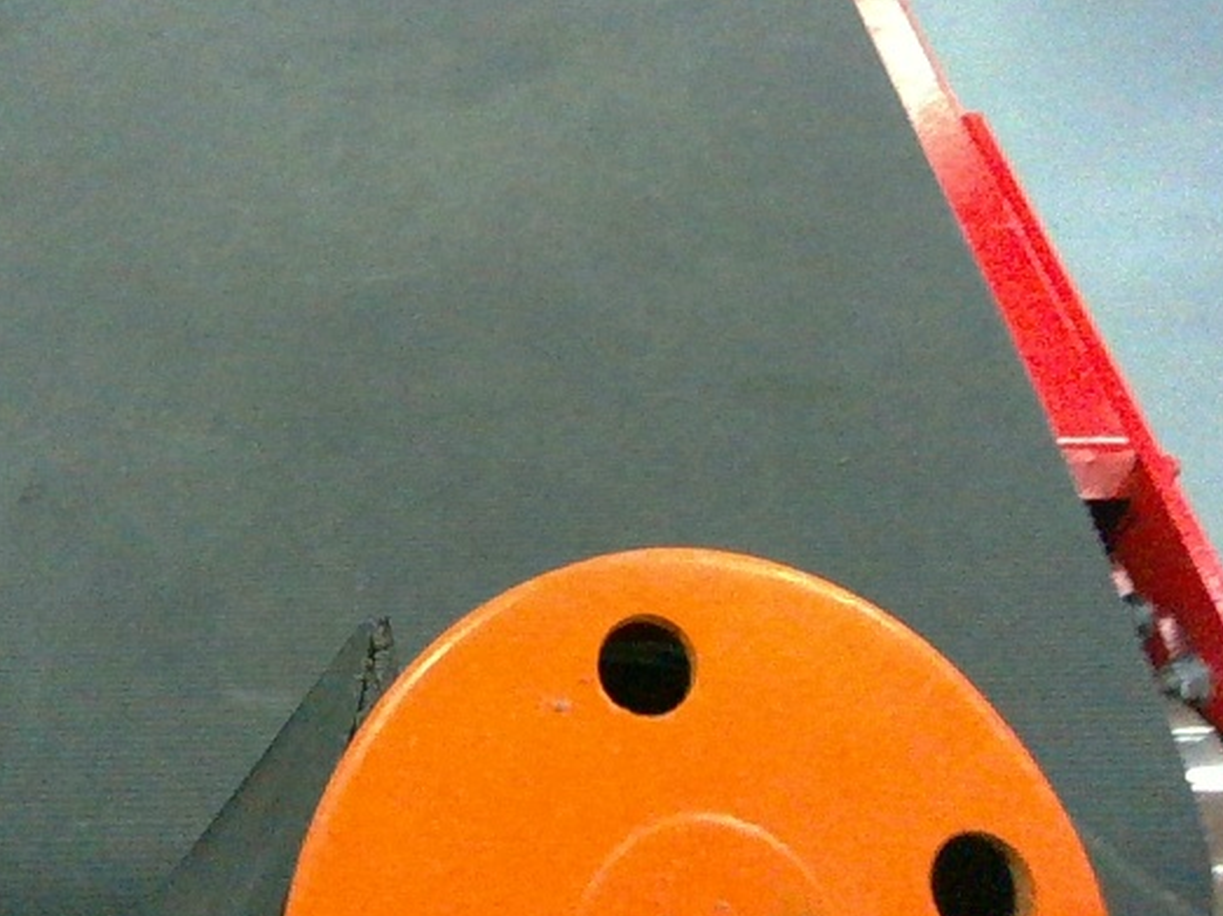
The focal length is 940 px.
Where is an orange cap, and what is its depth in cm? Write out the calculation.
Position in the image: (706, 800)
Opposite edges: (338, 767), (1036, 767)
Span in the image = 1036 - 338 = 698 px
True span: about 4.7 cm
Depth = focal length * true span / span in the image = 940 * 4.7 / 698 = 6.3 cm
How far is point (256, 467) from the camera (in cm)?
34.8
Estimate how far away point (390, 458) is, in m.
0.35
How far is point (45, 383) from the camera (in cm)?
38.3
